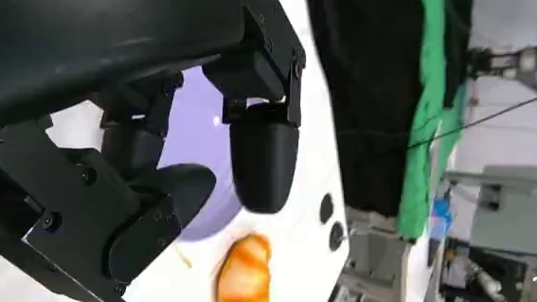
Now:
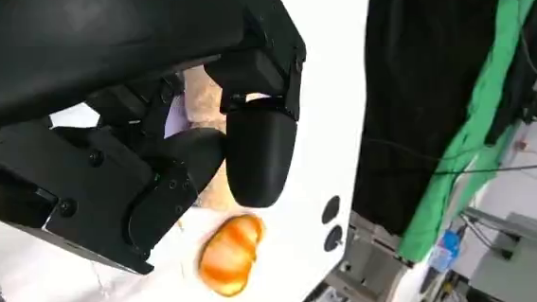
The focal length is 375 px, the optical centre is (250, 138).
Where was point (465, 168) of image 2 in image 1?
[434, 135]
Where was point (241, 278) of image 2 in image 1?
[263, 301]
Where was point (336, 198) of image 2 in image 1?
[328, 196]
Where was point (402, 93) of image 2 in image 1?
[358, 80]
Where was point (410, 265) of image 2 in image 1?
[413, 241]
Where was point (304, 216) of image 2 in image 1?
[304, 220]
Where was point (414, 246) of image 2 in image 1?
[411, 222]
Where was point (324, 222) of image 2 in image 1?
[323, 222]
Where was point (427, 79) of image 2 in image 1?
[376, 61]
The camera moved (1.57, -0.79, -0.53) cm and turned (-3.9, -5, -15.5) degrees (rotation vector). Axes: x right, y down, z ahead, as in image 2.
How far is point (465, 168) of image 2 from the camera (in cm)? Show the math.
Same point in image 1: (434, 135)
Lens distortion: small
Corrected for the turn = (434, 135) rotated by (3.9, 5, 15.5) degrees = (473, 165)
Disparity in x = 473 - 465 = 8 px, too small to triangulate
Depth by eye: about 94.7 cm
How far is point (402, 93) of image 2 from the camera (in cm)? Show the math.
Same point in image 1: (358, 80)
Lens distortion: small
Corrected for the turn = (358, 80) rotated by (3.9, 5, 15.5) degrees = (411, 89)
Disparity in x = 411 - 402 = 9 px, too small to triangulate
Depth by eye: about 86.6 cm
